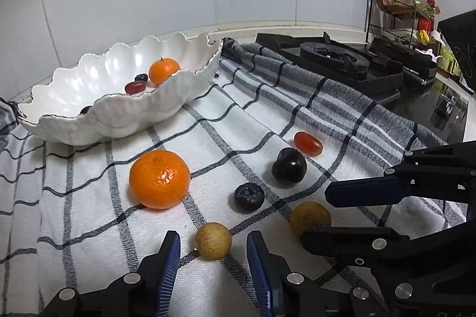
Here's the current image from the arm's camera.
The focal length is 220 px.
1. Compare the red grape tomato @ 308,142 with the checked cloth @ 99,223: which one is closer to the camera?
checked cloth
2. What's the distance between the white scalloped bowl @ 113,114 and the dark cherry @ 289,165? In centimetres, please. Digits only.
14.6
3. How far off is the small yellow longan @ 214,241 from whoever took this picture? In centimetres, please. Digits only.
12.6
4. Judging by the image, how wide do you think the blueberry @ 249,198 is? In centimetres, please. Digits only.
2.2
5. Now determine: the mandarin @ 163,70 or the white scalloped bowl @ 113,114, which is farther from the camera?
mandarin
